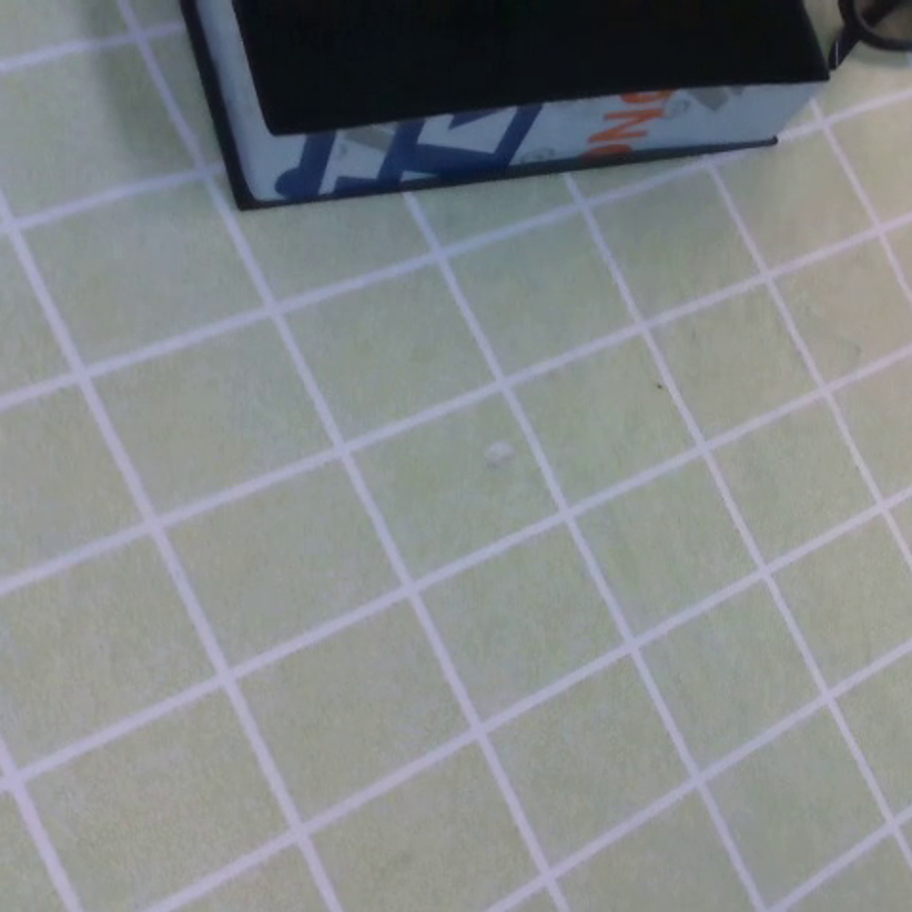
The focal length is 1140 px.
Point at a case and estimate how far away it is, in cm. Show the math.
Location: (515, 78)
Endpoints: (211, 101), (804, 101)
Size in the image = 804 − 211 = 593 px
Real size ≈ 16.8 cm
Distance from the camera = focal length × real size / size in the image = 1140 × 16.8 / 593 = 32.3 cm
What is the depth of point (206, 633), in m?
0.271
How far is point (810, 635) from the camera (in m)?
0.329
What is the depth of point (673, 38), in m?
0.315
